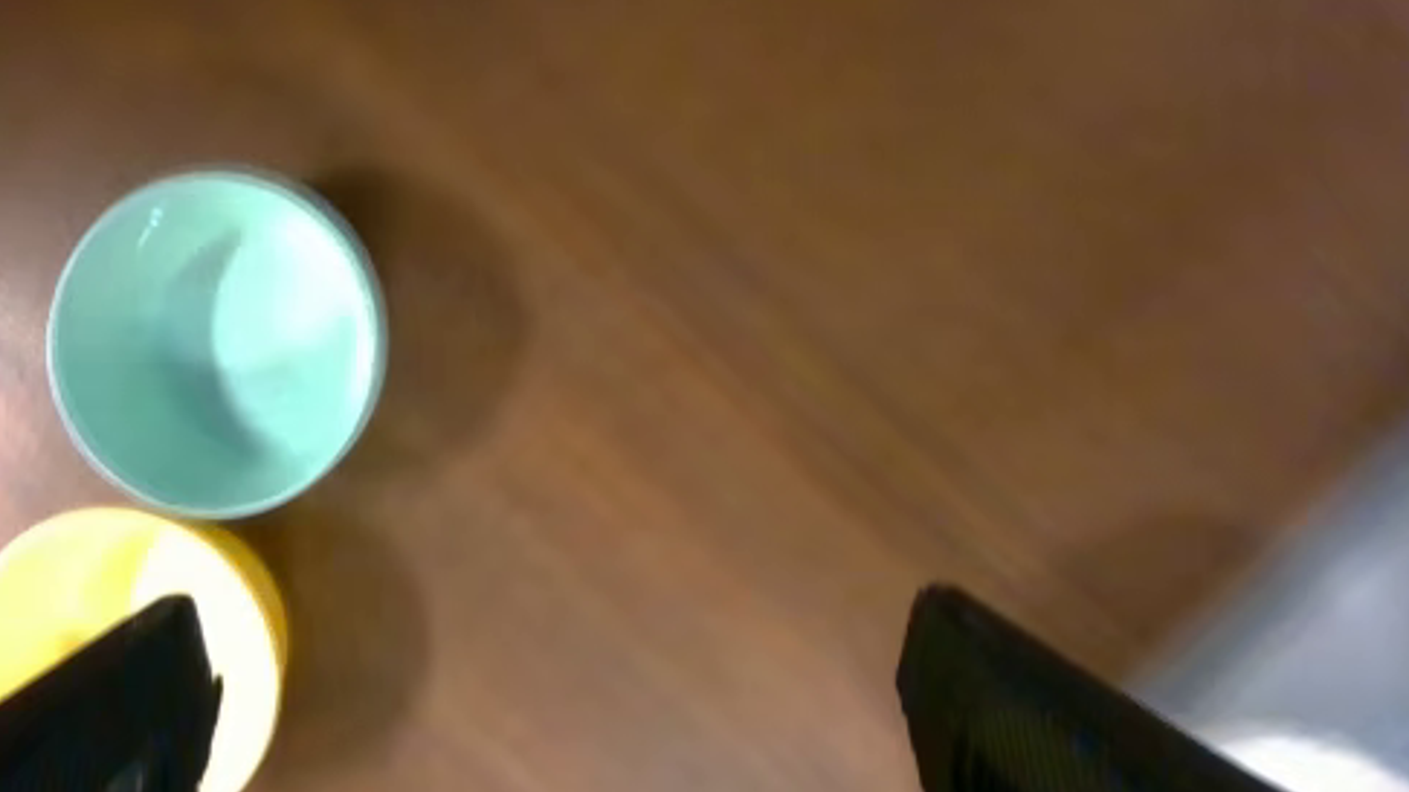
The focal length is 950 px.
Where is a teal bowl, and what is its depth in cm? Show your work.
Pixel: (213, 337)
Edge pixels: (215, 172), (215, 517)
Apparent size = 517 − 172 = 345 px
Real size ≈ 12.5 cm
Distance = focal length × real size / apparent size = 950 × 12.5 / 345 = 34.4 cm
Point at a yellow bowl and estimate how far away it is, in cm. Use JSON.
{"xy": [97, 561], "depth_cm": 37.3}
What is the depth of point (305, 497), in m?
0.378
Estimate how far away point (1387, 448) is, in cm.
35.1
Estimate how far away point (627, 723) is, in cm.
37.0
